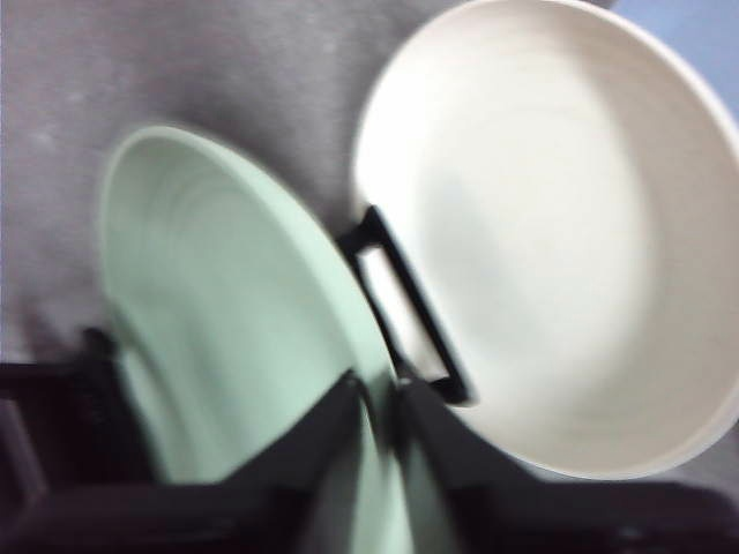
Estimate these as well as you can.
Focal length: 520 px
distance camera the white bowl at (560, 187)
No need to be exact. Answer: The camera is 22 cm from the white bowl at (560, 187).
